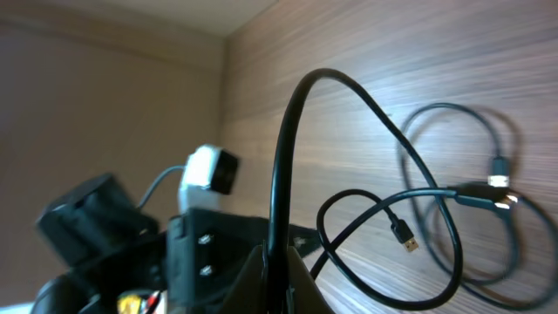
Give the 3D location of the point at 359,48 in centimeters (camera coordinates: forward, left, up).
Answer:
(47.1, -13.9, 18.0)

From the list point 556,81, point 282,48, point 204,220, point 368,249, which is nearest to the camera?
point 204,220

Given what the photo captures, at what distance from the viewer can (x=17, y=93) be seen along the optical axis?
663 mm

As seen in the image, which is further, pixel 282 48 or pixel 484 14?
pixel 282 48

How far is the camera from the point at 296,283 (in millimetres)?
66

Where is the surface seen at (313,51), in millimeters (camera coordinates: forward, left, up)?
(567, -75, 211)

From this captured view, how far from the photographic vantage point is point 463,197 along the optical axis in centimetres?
32.1

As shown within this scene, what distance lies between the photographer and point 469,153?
0.33 m

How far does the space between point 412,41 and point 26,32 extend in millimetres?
840

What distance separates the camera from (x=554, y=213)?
27.1 centimetres

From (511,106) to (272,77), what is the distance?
1.589 ft

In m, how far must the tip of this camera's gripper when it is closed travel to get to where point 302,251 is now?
0.17

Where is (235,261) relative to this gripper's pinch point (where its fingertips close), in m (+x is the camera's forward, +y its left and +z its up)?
(0.103, 0.028, -0.039)

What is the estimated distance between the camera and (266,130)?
69.7 cm

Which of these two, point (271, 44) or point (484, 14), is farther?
point (271, 44)

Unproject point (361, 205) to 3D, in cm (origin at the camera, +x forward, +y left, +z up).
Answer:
(45.6, -13.7, -7.9)

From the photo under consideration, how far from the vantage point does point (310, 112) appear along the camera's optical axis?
0.56m

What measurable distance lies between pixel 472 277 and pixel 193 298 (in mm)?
319

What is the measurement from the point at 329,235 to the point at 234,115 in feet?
1.56

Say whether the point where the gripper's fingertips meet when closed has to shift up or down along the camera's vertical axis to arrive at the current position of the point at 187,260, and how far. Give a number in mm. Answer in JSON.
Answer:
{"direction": "down", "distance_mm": 36}

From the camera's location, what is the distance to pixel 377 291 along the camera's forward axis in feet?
1.40

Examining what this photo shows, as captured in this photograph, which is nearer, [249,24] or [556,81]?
[556,81]

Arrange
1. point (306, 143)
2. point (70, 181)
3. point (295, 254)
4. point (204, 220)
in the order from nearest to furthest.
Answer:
point (295, 254)
point (204, 220)
point (306, 143)
point (70, 181)

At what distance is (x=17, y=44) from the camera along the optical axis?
2.157 feet

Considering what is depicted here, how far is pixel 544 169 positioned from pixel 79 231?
0.44 m

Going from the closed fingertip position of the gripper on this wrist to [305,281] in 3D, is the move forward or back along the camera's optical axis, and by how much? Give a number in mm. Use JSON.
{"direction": "back", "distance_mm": 27}

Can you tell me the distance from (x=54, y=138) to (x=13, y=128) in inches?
3.10
